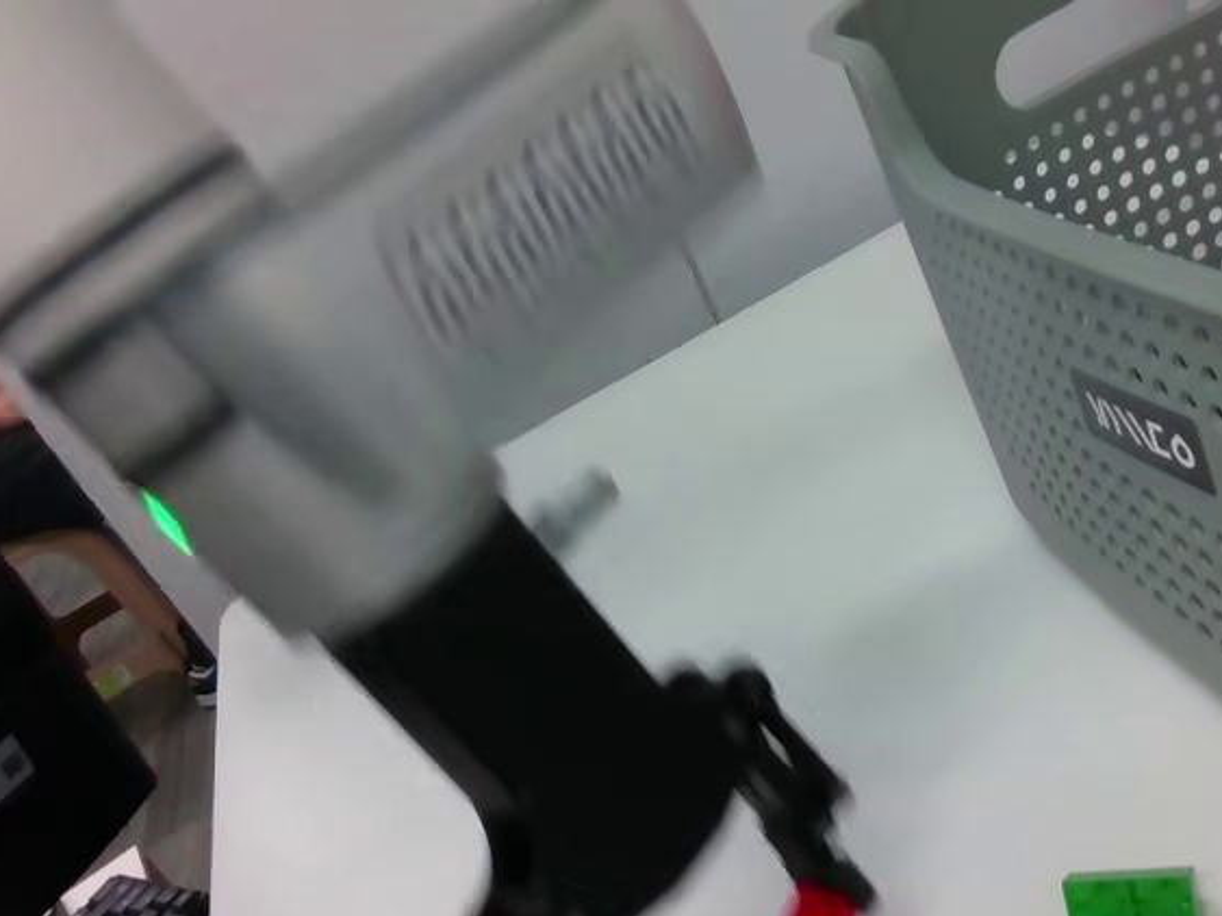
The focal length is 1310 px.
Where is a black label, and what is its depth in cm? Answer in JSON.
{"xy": [1155, 435], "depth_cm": 32.8}
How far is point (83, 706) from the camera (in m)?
0.828
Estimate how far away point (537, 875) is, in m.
0.288
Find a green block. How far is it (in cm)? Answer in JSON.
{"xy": [1112, 906], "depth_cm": 33.9}
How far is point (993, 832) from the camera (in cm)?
38.5
